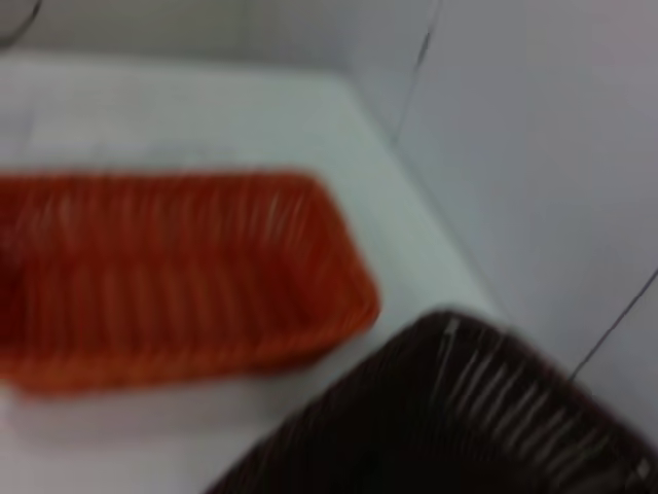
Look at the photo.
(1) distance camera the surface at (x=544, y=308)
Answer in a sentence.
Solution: The depth of the surface at (x=544, y=308) is 0.599 m.
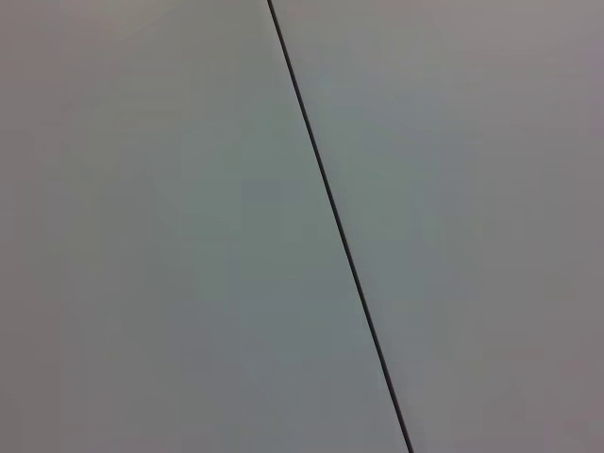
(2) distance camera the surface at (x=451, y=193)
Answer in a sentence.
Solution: The depth of the surface at (x=451, y=193) is 0.463 m.
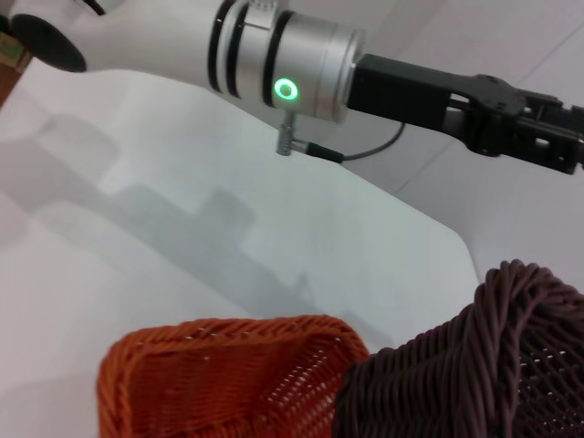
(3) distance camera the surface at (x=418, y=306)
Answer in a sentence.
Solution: The depth of the surface at (x=418, y=306) is 0.645 m.
